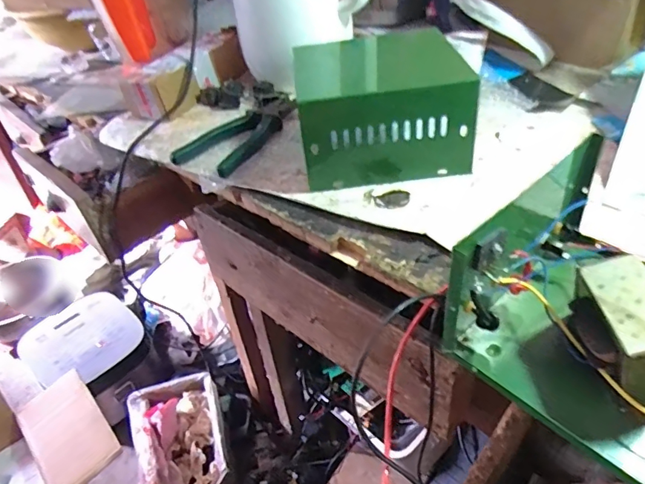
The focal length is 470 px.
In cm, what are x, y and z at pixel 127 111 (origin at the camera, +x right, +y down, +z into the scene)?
(-29.2, -19.6, 70.9)

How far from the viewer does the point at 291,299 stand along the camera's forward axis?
0.556 metres

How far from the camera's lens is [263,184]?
0.515 metres

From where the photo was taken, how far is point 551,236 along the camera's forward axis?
36.5 centimetres

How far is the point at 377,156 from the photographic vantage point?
0.515 m

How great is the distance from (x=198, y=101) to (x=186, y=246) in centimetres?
68.6

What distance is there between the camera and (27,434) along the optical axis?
0.788 metres

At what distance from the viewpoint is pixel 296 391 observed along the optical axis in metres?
0.996

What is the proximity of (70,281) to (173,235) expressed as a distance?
30.0 cm

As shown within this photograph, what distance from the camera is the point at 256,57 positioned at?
0.688 metres

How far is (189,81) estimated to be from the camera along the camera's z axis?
661 millimetres

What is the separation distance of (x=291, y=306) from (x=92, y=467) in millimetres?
451

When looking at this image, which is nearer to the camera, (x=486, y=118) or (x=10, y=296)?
(x=486, y=118)

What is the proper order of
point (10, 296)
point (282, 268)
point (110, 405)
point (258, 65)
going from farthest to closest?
point (10, 296), point (110, 405), point (258, 65), point (282, 268)

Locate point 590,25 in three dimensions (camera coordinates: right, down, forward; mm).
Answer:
(349, -281, 617)

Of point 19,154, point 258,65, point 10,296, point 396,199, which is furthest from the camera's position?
point 10,296

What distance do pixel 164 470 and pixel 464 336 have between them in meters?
0.828

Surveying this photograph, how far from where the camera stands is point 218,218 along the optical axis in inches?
23.96

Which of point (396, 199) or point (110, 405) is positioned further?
point (110, 405)

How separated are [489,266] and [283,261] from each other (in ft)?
0.902

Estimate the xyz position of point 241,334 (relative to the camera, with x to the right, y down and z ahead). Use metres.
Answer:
(-0.165, 0.190, 0.971)

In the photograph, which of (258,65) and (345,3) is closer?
(345,3)

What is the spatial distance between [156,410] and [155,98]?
0.666 m
